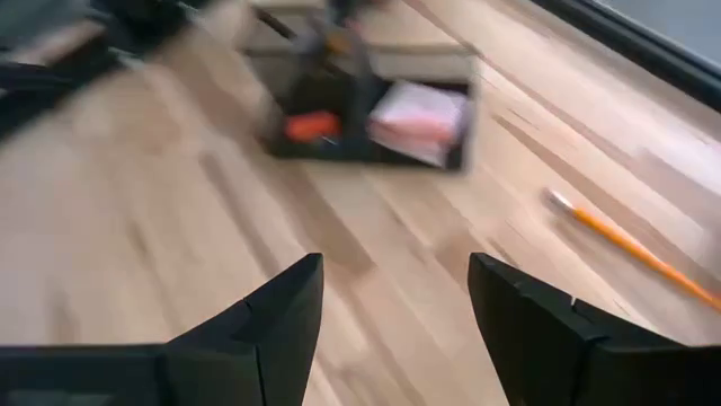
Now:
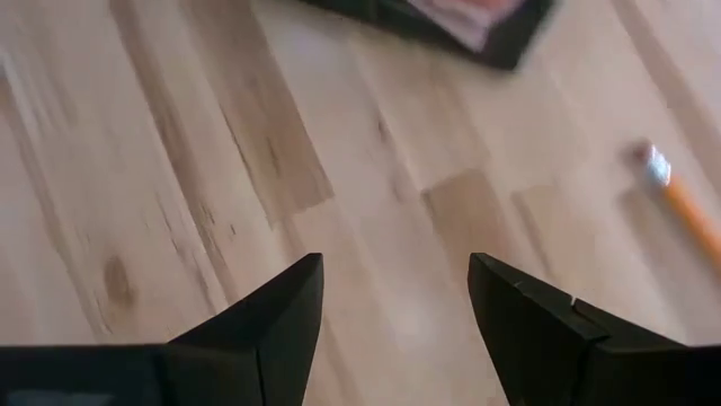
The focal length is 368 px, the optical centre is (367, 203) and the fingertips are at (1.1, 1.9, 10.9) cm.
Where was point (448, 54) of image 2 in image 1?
[426, 171]
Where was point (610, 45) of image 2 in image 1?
[511, 147]
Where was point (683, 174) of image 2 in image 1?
[580, 203]
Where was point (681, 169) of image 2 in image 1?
[578, 201]
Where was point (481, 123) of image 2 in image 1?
[456, 203]
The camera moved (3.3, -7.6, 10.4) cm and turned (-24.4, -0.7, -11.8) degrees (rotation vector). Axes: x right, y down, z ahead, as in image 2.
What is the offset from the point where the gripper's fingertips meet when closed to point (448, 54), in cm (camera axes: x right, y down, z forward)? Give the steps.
In image 1: (426, 171)
Lens distortion: small
Corrected for the turn = (426, 171) rotated by (24.4, 0.7, 11.8) degrees = (463, 13)
Shift in y = 13 - 54 = -41 px
Pixels from centre = 13 - 203 = -190 px
Depth = (focal length × move down - pixels from centre × move ahead) / shift = (368 × (-7.6) - (-190) × 10.4) / (-41) = (-2796.8 - (-1976)) / (-41) = -820.8 / (-41) = 20.0 cm
Right of the camera = (x - centre x) × depth / focal length = (448 - 367) × 20.0 / 368 = 4.4 cm
Down from the camera = (y - centre y) × depth / focal length = (54 - 203) × 20.0 / 368 = -8.1 cm
Offset = (right, down, depth) - fingertips = (4.4, -8.1, 20.0) - (1.1, 1.9, 10.9) = (3.3, -10.0, 9.1) cm
Between the fingers? no
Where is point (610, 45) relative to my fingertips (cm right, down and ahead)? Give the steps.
In image 1: (511, 147)
Lens distortion: too large to triangulate
Depth by eye ≈ 19.1 cm
Right of the camera = (x - centre x) × depth / focal length = (610 - 367) × 19.1 / 368 = 12.6 cm
Down from the camera = (y - centre y) × depth / focal length = (45 - 203) × 19.1 / 368 = -8.2 cm
Offset = (right, down, depth) - fingertips = (12.6, -8.2, 19.1) - (1.1, 1.9, 10.9) = (11.5, -10.1, 8.2) cm
Between the fingers? no
